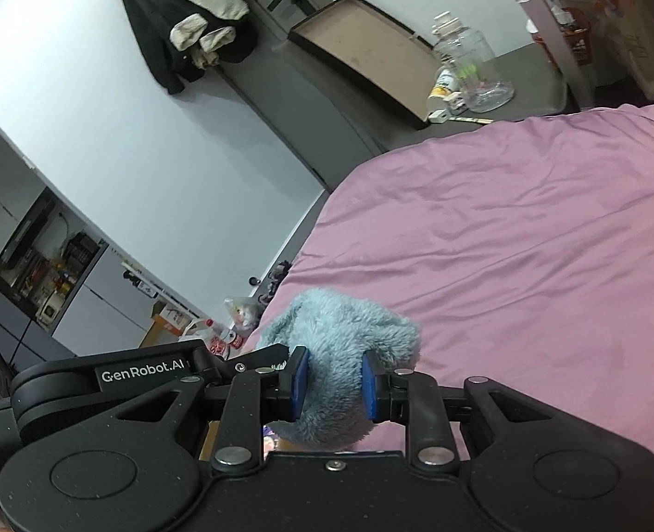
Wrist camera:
Q1. Given the spot at column 168, row 213 and the spot at column 566, row 110, return the one closer to the camera.
A1. The spot at column 566, row 110 is the nearer one.

Q2. Given the spot at column 193, row 264 and the spot at column 384, row 298, return the one closer to the camera.
A2. The spot at column 384, row 298 is the nearer one.

Q3. Given the spot at column 94, row 51 and the spot at column 252, row 120, return the one closer to the camera.
A3. The spot at column 94, row 51 is the nearer one.

Q4. What's the z-distance of the spot at column 442, row 286 from the camera (cm)?
A4. Maybe 39.5 cm.

Q5. Between the spot at column 566, row 110 and the spot at column 193, row 264, how far is it (cm)?
A5. Roughly 145.1 cm.

